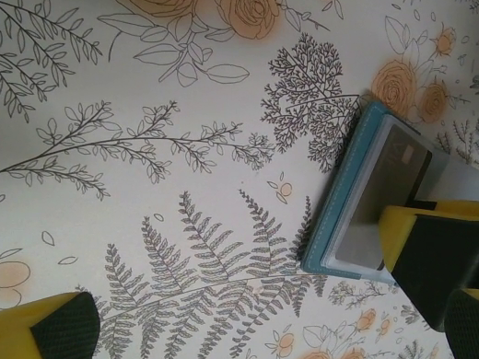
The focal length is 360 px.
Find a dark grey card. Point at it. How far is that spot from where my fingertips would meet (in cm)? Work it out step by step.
Where the fingertips would meet: at (270, 307), depth ≈ 9.4 cm
Dark grey card: at (396, 175), depth ≈ 22.0 cm
Forward = object depth - fingertip depth = 22.0 - 9.4 = 12.6 cm
Right of the fingertips ≈ 8.0 cm
Down from the fingertips ≈ -3.5 cm
Distance = √(forward² + right² + down²) = √(12.6² + 8.0² + (-3.5)²) = 15.3 cm
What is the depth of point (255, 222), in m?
0.187
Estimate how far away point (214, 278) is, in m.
0.182
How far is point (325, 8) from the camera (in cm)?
17.6
